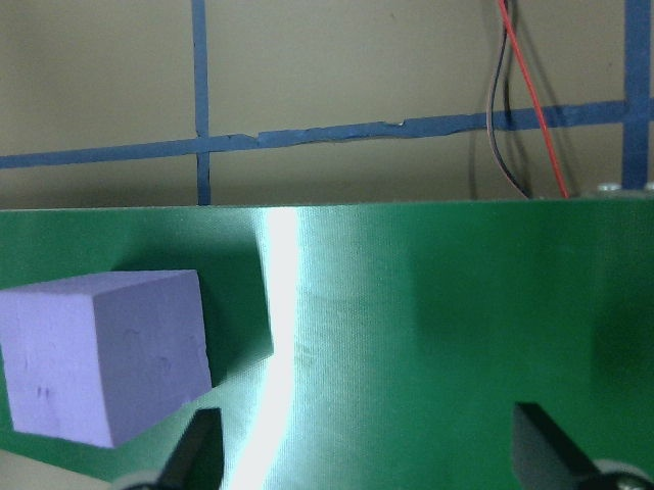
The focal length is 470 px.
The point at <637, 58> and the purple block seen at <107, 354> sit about 0.254 meters from each other.
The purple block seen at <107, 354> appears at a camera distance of 0.180 meters.
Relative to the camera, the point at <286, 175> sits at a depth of 0.280 meters.
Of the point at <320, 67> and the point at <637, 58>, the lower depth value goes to the point at <637, 58>.
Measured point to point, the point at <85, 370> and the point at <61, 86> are 0.257 meters apart.
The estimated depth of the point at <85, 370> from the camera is 0.179 meters.
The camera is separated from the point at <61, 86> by 0.347 meters.
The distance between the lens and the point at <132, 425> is 0.188 meters.
